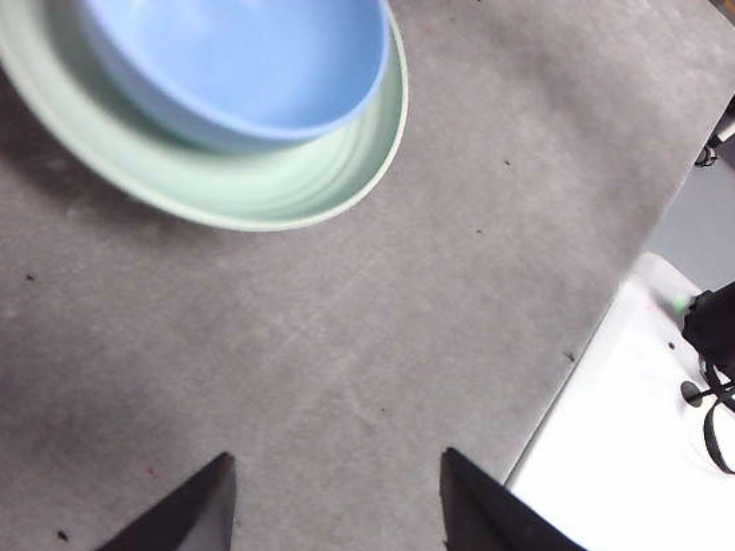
Relative to the blue bowl @ (236,74), is steering to the left a move toward or away from it? Answer: toward
If a curtain were drawn across the photo starting from the right edge, would the blue bowl @ (236,74) be hidden before the centre is? Answer: no
